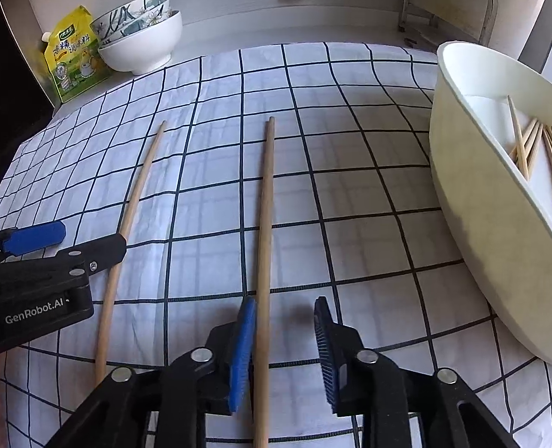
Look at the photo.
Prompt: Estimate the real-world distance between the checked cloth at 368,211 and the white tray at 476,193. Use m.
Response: 0.071

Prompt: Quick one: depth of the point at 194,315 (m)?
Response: 0.132

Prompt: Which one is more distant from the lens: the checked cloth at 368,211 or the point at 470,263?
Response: checked cloth at 368,211

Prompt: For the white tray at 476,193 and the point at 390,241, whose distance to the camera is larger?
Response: point at 390,241

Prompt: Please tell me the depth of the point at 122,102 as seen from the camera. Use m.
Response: 0.260

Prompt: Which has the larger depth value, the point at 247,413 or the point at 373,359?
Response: point at 247,413

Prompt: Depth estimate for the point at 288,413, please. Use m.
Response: 0.101

